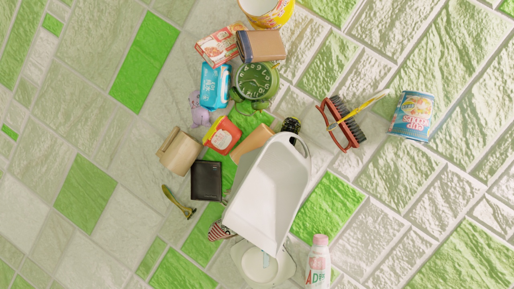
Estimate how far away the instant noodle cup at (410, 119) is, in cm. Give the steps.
Edges: (417, 91), (406, 138)
Physical span ≈ 11.3 cm
Span in the image = sqrt((417 - 406)^2 + (138 - 91)^2) = 48 px
Focal length ≈ 370 px
Depth = focal length * physical span / span in the image = 370 * 11.3 / 48 = 87.1 cm
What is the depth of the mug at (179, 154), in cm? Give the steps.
Edges: (190, 135), (167, 168)
Physical span ≈ 11.4 cm
Span in the image = sqrt((190 - 167)^2 + (168 - 135)^2) = 40 px
Depth = focal length * physical span / span in the image = 370 * 11.4 / 40 = 105.5 cm
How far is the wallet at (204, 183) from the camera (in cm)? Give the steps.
Edges: (206, 160), (206, 201)
Physical span ≈ 11.8 cm
Span in the image = 201 - 160 = 41 px
Depth = focal length * physical span / span in the image = 370 * 11.8 / 41 = 106.5 cm
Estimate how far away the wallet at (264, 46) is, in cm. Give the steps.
Edges: (236, 46), (284, 46)
Physical span ≈ 11.8 cm
Span in the image = 284 - 236 = 48 px
Depth = focal length * physical span / span in the image = 370 * 11.8 / 48 = 91.0 cm
